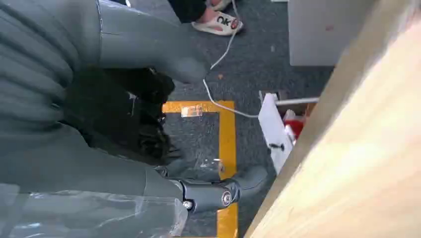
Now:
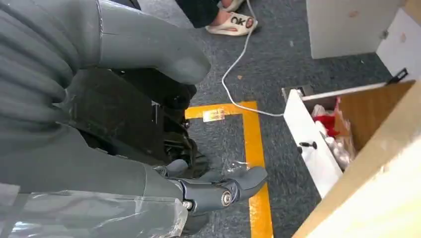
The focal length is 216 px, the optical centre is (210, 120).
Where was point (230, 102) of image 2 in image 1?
[209, 100]
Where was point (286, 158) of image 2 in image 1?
[256, 158]
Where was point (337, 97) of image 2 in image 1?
[307, 104]
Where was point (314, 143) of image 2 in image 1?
[282, 145]
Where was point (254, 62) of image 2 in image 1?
[235, 63]
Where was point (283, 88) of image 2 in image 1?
[260, 91]
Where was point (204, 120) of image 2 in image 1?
[182, 116]
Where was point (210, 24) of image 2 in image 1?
[197, 20]
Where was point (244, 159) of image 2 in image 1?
[217, 156]
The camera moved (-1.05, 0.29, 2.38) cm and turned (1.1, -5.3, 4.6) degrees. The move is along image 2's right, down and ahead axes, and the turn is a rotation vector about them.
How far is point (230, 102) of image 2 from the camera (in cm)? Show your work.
Match in image 1: (209, 100)
Lens distortion: small
Corrected for the turn = (209, 100) rotated by (-1.1, 5.3, -4.6) degrees = (228, 103)
Disparity in x = 228 − 230 = -2 px, too small to triangulate
Estimated depth ≈ 95.8 cm
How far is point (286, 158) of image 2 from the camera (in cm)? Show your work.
Match in image 1: (256, 158)
Lens distortion: small
Corrected for the turn = (256, 158) rotated by (-1.1, 5.3, -4.6) degrees = (281, 159)
Disparity in x = 281 − 286 = -5 px, too small to triangulate
Estimated depth ≈ 75.8 cm
